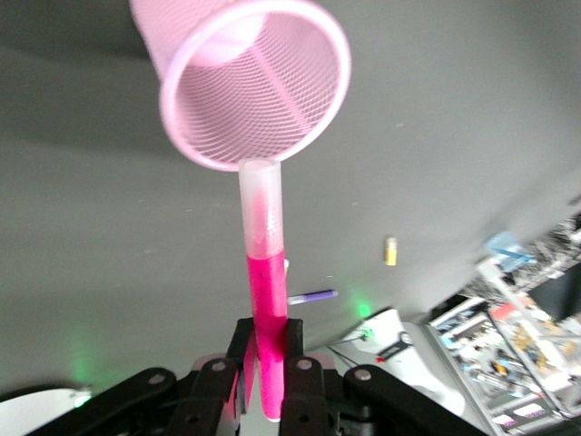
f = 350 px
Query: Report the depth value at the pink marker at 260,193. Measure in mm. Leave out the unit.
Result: 118
